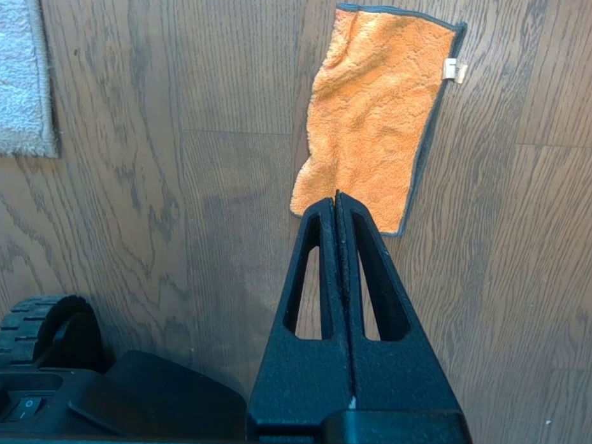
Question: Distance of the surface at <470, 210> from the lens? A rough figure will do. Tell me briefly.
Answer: Maybe 49 cm.

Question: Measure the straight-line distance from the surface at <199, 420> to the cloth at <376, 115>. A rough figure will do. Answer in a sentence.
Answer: It's about 39 cm.

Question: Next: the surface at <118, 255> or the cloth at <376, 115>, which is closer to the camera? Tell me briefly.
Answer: Looks like the cloth at <376, 115>.

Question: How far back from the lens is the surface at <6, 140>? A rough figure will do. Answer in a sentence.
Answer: Its depth is about 47 cm.

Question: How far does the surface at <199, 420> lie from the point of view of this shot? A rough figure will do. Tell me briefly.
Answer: Maybe 46 cm.

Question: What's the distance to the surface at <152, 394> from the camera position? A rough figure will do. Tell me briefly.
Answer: Roughly 47 cm.

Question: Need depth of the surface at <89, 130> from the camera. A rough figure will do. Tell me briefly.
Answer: Close to 47 cm.

